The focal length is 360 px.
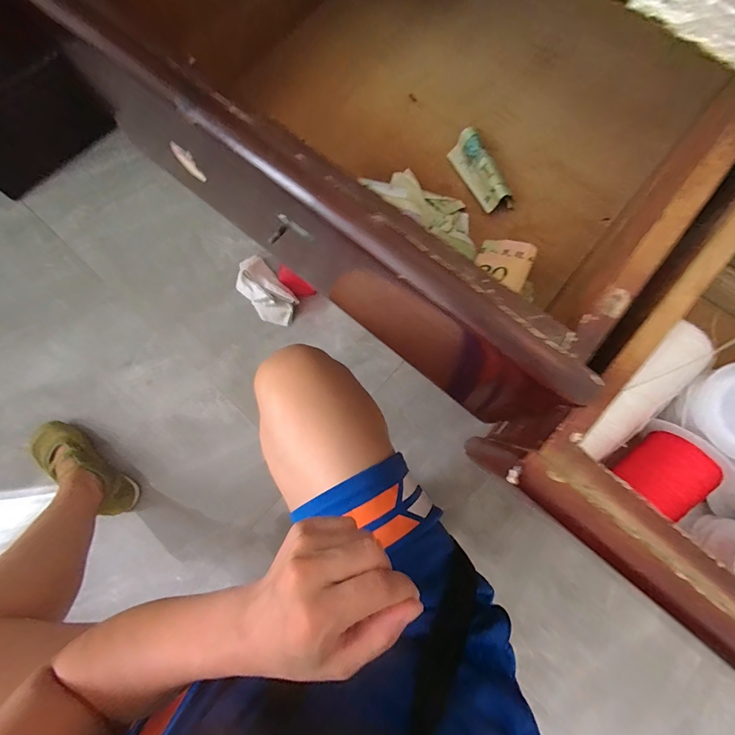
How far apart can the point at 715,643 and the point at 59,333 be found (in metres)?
1.12

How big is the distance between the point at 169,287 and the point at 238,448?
1.391ft

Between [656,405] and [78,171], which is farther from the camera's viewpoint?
[78,171]

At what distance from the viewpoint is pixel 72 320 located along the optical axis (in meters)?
0.85

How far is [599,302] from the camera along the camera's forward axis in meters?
0.15

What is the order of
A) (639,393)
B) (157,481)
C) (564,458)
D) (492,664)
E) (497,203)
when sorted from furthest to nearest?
(157,481), (492,664), (497,203), (639,393), (564,458)

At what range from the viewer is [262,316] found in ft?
2.70

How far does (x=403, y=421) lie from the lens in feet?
2.54

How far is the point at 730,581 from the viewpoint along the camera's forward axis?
14.7cm

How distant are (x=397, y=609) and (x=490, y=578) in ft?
2.03

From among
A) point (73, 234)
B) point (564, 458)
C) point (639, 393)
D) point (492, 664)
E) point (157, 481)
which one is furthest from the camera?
point (73, 234)

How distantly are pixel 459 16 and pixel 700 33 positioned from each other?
26.7 cm

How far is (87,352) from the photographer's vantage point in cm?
82.0

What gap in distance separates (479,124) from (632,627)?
0.88 meters

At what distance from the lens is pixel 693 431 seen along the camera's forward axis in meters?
0.21

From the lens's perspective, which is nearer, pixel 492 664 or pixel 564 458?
pixel 564 458

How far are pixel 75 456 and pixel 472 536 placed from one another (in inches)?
31.21

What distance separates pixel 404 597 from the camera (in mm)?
211

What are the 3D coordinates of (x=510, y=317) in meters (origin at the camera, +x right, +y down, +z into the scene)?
(0.056, -0.020, 0.142)

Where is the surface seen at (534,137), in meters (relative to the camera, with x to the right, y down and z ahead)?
(0.140, -0.192, 0.301)

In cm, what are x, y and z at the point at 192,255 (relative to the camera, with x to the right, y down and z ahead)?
(-43.6, -27.8, 89.7)

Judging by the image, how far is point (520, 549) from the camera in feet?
2.35

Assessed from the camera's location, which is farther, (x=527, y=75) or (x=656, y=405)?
(x=527, y=75)
